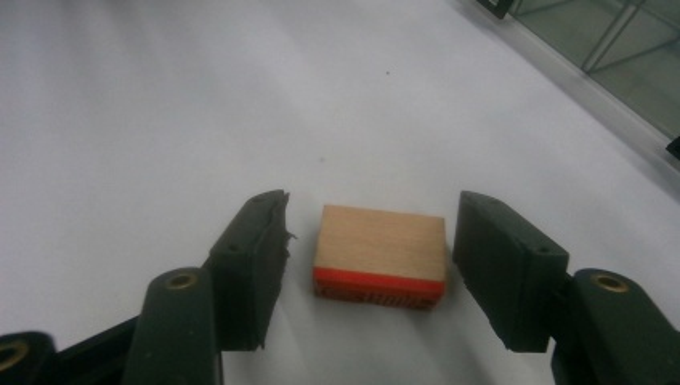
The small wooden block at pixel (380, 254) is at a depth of 85 mm.
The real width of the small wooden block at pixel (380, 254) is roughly 32 mm.
